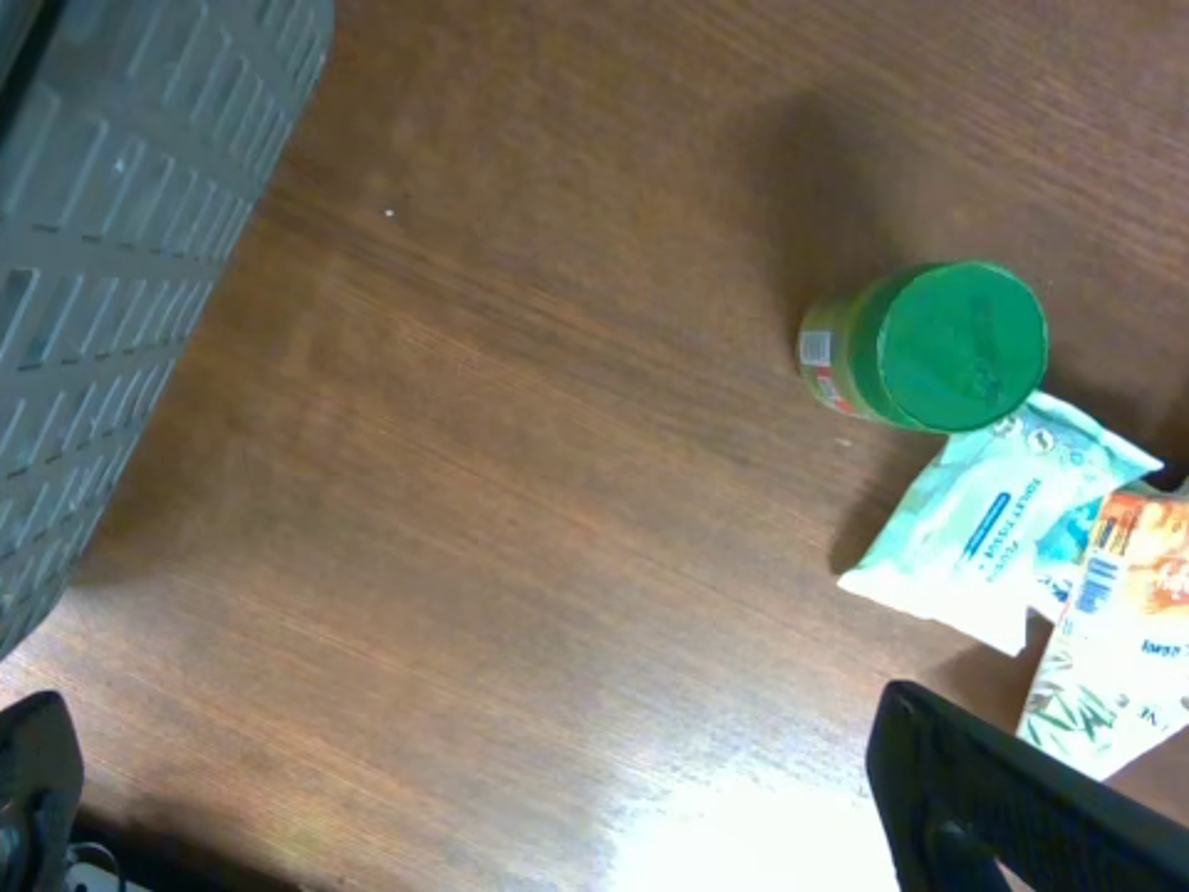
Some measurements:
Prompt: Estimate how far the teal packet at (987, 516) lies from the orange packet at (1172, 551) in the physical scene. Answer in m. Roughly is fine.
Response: approximately 0.08m

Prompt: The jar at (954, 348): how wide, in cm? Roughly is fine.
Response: approximately 6cm

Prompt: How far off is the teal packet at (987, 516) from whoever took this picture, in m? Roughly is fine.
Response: approximately 0.36m

